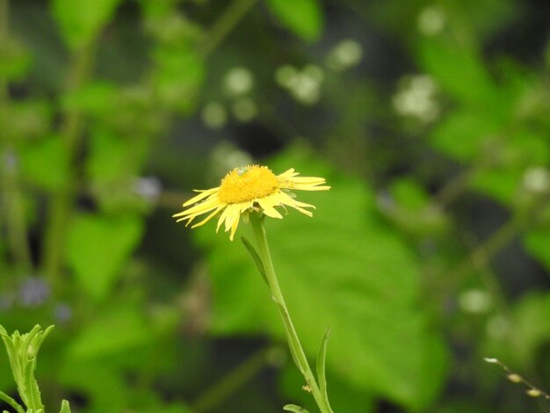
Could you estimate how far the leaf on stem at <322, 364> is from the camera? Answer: Close to 0.305 meters.
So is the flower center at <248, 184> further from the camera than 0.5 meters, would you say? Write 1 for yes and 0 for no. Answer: 0
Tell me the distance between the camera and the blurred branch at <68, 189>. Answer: Close to 0.614 meters.
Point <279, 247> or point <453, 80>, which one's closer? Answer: Point <279, 247> is the nearer one.
